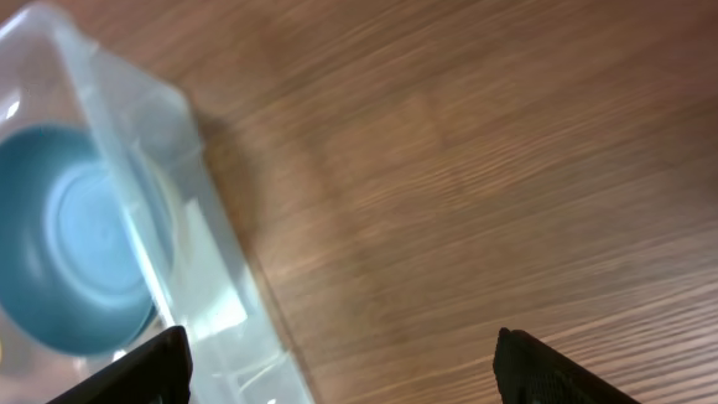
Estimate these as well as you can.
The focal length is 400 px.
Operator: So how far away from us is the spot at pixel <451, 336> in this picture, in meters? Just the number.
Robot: 0.33
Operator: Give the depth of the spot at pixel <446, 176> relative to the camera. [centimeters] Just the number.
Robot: 33
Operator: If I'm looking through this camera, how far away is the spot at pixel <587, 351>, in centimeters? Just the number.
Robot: 31
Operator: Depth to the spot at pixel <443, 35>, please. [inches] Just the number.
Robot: 13
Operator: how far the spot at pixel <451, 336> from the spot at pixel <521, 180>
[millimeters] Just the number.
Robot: 138
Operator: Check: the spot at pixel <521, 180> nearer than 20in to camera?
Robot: yes
